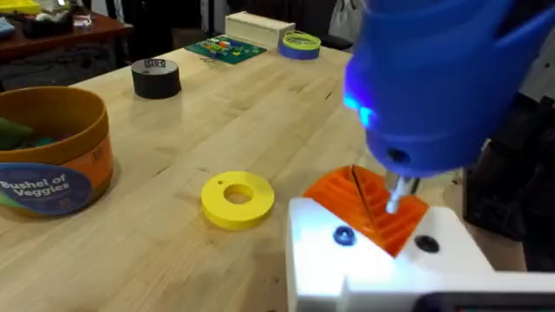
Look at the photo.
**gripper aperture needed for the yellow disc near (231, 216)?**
Measured across, the yellow disc near (231, 216) comes to 8.6 cm.

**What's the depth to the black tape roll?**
The distance from the camera to the black tape roll is 58.4 cm.

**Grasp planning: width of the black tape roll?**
The true width of the black tape roll is 7.9 cm.

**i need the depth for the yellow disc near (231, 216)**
Looking through the camera, the yellow disc near (231, 216) is about 35.8 cm away.

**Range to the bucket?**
From the viewpoint of this photo, the bucket is 31.1 cm away.

